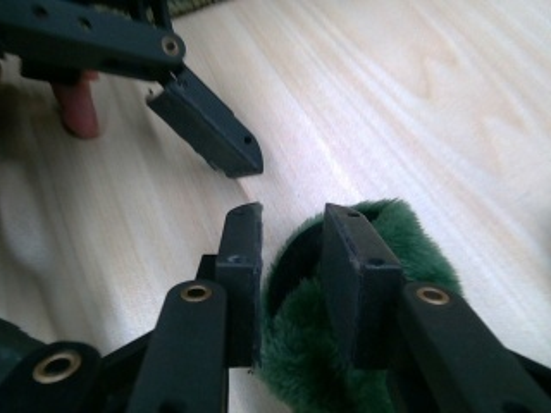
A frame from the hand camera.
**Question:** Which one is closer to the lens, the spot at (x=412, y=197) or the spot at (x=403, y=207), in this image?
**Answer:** spot at (x=403, y=207)

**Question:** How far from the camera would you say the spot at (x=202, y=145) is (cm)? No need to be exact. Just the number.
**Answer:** 13

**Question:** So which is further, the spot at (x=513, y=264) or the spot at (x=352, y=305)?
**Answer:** spot at (x=513, y=264)

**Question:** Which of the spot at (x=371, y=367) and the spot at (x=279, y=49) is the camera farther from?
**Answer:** spot at (x=279, y=49)

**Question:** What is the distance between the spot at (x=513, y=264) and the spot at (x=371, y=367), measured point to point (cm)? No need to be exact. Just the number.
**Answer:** 8

